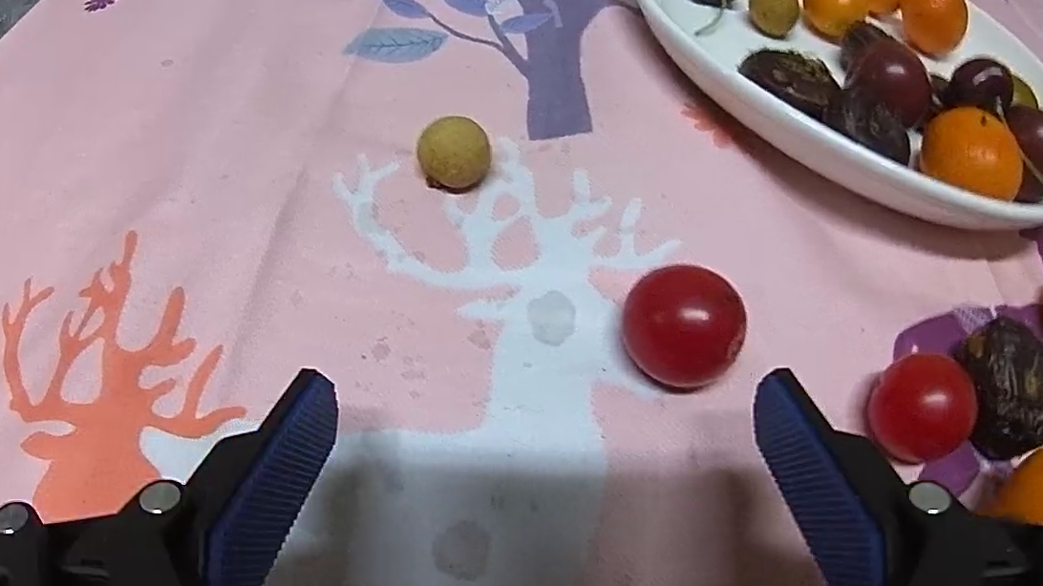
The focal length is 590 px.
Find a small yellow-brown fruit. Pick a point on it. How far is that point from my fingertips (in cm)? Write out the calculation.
Where the fingertips would meet: pixel (542, 375), depth ≈ 13.1 cm
Small yellow-brown fruit: pixel (454, 143), depth ≈ 18.1 cm
Forward = object depth - fingertip depth = 18.1 - 13.1 = 5.0 cm
Right of the fingertips ≈ -2.8 cm
Down from the fingertips ≈ -5.9 cm
Straight-line distance = √(forward² + right² + down²) = √(5.0² + (-2.8)² + (-5.9)²) = 8.2 cm
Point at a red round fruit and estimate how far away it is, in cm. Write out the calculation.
Position in the image: (682, 316)
Edges: (683, 264), (683, 388)
Size in the image = 388 - 264 = 124 px
Real size ≈ 3.1 cm
Distance = focal length · real size / size in the image = 590 · 3.1 / 124 = 14.8 cm
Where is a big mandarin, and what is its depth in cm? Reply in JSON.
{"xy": [968, 152], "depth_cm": 17.0}
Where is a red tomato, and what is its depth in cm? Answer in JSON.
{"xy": [921, 410], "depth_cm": 11.7}
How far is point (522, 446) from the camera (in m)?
0.134
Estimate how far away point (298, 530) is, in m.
0.113
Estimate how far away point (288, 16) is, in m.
0.248
